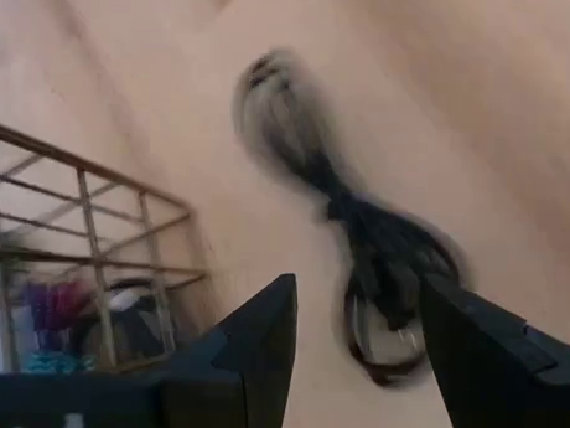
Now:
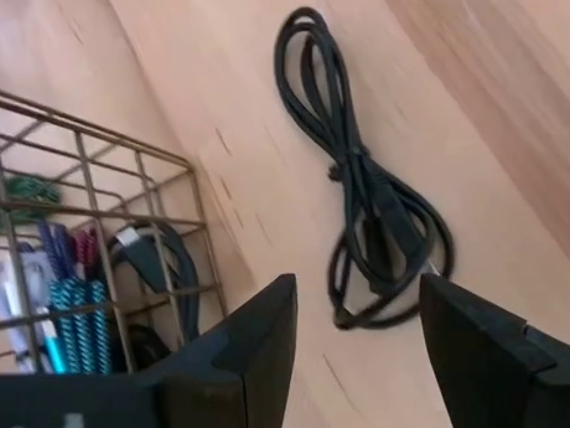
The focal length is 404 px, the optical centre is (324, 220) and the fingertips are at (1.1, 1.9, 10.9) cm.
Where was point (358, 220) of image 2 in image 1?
[365, 255]
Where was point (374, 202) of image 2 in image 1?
[379, 237]
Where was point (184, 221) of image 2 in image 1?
[180, 270]
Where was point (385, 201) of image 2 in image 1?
[389, 234]
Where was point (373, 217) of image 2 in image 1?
[379, 252]
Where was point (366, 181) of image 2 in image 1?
[368, 218]
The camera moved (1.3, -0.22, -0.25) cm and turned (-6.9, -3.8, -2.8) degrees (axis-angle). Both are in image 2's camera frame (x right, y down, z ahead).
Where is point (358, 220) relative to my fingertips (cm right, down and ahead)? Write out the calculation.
In image 1: (365, 255)
Lens distortion: small
Without the rotation = (365, 255) rotated by (6.9, 3.8, 2.8) degrees = (392, 209)
Parallax in x = 392 - 358 = 34 px
Pixels from centre = 392 - 324 = 68 px
Depth = (focal length * move right - pixels from centre * move ahead) / parallax = (404 * 1.3 - 68 * (-0.25)) / 34 = (525.2 - (-17)) / 34 = 542.2 / 34 = 15.9 cm
Right of the camera = (x - centre x) * depth / focal length = (358 - 324) * 15.9 / 404 = 1.3 cm
Down from the camera = (y - centre y) * depth / focal length = (220 - 220) * 15.9 / 404 = 0.0 cm
Offset = (right, down, depth) - fingertips = (1.3, 0.0, 15.9) - (1.1, 1.9, 10.9) = (0.2, -1.9, 5.0) cm
If I closed now, would that point be between the fingertips? no
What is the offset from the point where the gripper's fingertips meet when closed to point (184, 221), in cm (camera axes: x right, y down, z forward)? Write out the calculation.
In image 1: (180, 270)
Lens distortion: small
Without the rotation = (180, 270) rotated by (6.9, 3.8, 2.8) degrees = (209, 214)
Parallax in x = 209 - 184 = 25 px
Pixels from centre = 209 - 324 = -115 px
Depth = (focal length * move right - pixels from centre * move ahead) / parallax = (404 * 1.3 - (-115) * (-0.25)) / 25 = (525.2 - 28.75) / 25 = 496.45 / 25 = 19.9 cm
Right of the camera = (x - centre x) * depth / focal length = (184 - 324) * 19.9 / 404 = -6.9 cm
Down from the camera = (y - centre y) * depth / focal length = (221 - 220) * 19.9 / 404 = 0.0 cm
Offset = (right, down, depth) - fingertips = (-6.9, 0.0, 19.9) - (1.1, 1.9, 10.9) = (-8.0, -1.9, 9.0) cm
If I closed now, would that point be between the fingertips? no
